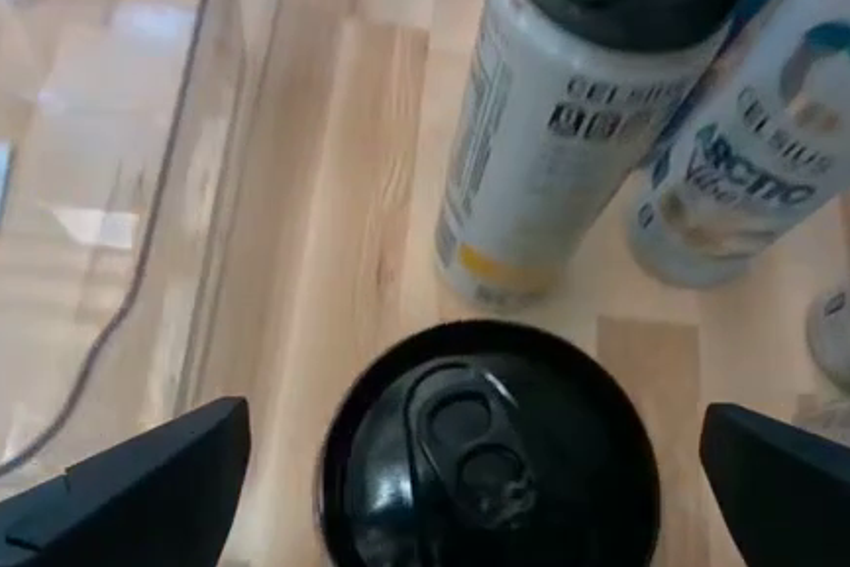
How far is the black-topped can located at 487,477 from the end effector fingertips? 1.5 centimeters
